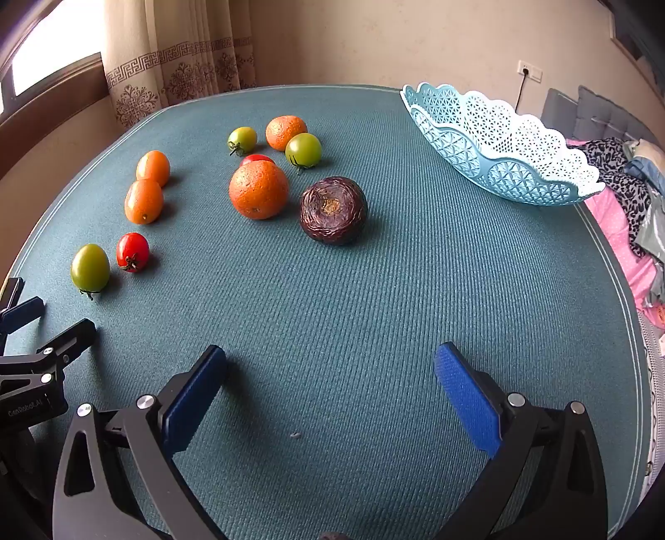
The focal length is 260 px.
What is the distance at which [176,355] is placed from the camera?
11.0 cm

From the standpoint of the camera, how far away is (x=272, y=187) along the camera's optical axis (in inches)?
5.69

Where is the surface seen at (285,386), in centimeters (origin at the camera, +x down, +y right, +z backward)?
(5.0, -2.0, -10.4)

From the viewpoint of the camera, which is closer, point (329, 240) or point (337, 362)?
point (337, 362)

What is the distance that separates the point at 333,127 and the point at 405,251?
195 mm

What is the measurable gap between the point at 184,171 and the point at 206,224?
0.10 metres

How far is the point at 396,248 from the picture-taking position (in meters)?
0.15

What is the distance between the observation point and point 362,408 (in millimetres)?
98

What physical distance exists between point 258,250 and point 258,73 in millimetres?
1497

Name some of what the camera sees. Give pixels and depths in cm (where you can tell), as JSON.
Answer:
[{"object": "teal tabletop", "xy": [374, 315], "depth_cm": 12.2}, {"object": "dark wrinkled fruit", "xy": [334, 209], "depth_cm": 13.8}, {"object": "red tomato", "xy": [257, 158]}, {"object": "basket", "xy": [498, 153], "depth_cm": 11.7}, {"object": "orange", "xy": [258, 189], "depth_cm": 14.1}, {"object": "green tomato", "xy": [90, 268]}]

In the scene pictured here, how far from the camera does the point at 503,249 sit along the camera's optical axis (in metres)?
0.14

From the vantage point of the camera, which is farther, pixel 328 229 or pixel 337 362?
pixel 328 229

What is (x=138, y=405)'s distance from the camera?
0.06 m

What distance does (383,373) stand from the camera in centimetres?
10.6

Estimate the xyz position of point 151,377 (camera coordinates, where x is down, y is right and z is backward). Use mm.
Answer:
(54, -94, -102)

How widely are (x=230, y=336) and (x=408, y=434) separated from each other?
0.10 m

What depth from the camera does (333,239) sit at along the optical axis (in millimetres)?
139

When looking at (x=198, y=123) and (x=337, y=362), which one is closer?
(x=337, y=362)
